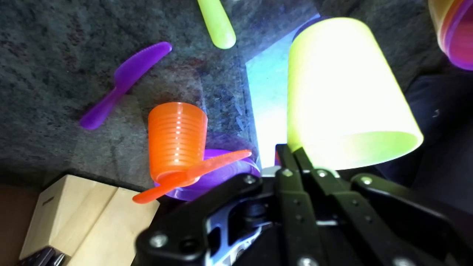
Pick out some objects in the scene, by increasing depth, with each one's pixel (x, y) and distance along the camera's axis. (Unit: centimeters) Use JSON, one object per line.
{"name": "purple plastic knife", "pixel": [128, 72], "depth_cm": 28.0}
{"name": "orange plastic cup", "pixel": [177, 131], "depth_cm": 31.1}
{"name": "wooden knife block", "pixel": [90, 222], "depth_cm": 43.7}

